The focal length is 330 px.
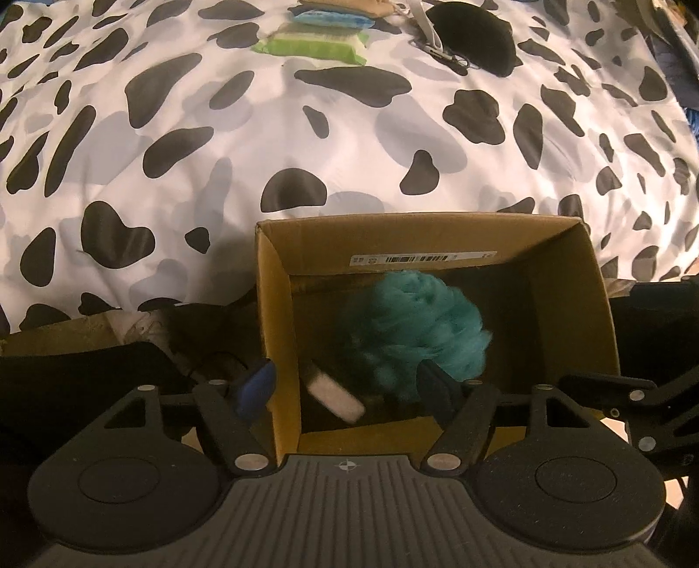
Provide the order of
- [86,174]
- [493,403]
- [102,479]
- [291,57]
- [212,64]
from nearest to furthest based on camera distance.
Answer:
[102,479], [493,403], [86,174], [212,64], [291,57]

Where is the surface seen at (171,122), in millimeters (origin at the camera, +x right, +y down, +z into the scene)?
(-144, -139, 212)

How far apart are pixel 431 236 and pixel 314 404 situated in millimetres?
153

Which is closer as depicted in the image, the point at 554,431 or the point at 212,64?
the point at 554,431

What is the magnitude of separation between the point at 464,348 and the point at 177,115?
30.1 cm

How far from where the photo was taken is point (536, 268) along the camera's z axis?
0.276 metres

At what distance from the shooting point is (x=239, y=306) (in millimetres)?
296

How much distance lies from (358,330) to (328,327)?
0.030m

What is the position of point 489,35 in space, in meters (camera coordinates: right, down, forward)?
(0.156, -0.280, 0.247)

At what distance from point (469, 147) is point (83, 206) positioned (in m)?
0.332

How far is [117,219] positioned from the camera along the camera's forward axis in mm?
208

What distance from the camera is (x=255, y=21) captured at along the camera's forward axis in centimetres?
26.7

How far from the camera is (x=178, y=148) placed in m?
0.203

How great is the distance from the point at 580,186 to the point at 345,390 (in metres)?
0.315

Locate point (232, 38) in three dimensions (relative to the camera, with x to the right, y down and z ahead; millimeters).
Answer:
(-120, -265, 247)

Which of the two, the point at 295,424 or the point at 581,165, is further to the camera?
the point at 581,165

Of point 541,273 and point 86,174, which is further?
point 541,273

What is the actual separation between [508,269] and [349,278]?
16.0 cm

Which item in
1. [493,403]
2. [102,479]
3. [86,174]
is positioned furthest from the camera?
[86,174]

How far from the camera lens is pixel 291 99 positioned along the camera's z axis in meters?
0.227

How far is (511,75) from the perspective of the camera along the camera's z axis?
11.36 inches

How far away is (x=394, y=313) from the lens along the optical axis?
23.2 cm

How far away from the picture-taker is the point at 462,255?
0.257 meters
